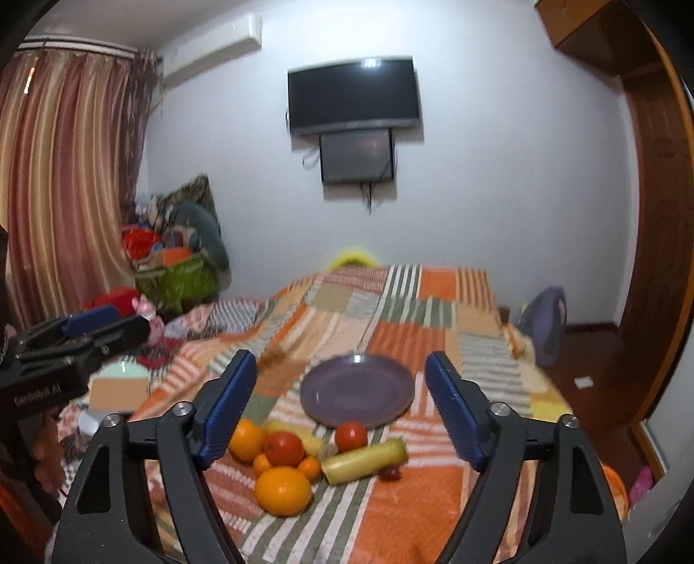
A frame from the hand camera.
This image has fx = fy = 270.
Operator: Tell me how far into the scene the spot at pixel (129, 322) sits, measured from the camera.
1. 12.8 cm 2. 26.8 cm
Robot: 1. 12.8 cm
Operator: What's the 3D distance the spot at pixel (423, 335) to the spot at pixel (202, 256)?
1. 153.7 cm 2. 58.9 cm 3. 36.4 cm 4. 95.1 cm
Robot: 1. 153.7 cm
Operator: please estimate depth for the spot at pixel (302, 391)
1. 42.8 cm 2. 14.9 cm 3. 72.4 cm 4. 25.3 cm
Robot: 1. 42.8 cm
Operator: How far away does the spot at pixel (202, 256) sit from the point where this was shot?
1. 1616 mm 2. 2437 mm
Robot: 1. 1616 mm
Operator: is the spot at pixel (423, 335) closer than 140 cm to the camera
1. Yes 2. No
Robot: 1. Yes
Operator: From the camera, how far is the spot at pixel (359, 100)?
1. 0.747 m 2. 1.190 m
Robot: 2. 1.190 m
